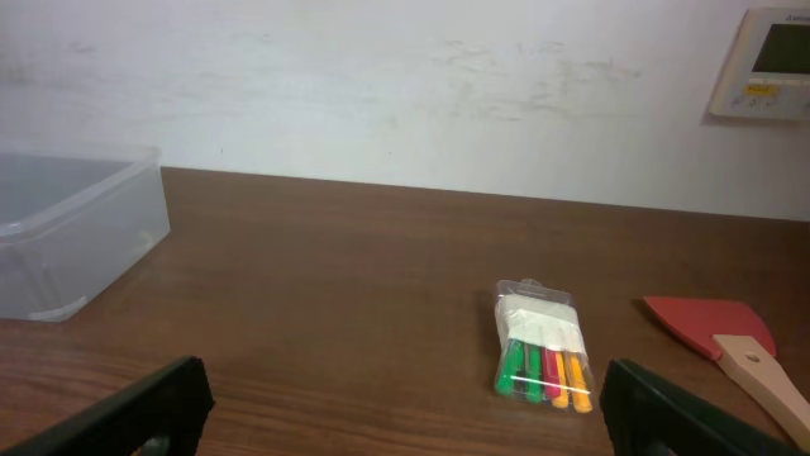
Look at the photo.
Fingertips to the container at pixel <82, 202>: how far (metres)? 0.36 metres
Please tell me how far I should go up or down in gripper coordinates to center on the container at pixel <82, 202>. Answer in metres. 0.05 metres down
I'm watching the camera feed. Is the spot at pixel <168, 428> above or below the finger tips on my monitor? below
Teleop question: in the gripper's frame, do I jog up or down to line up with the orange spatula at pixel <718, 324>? down
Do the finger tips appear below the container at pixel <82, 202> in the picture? yes
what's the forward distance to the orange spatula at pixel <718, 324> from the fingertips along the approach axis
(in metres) 0.22 metres
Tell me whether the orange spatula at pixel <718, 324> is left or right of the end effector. right
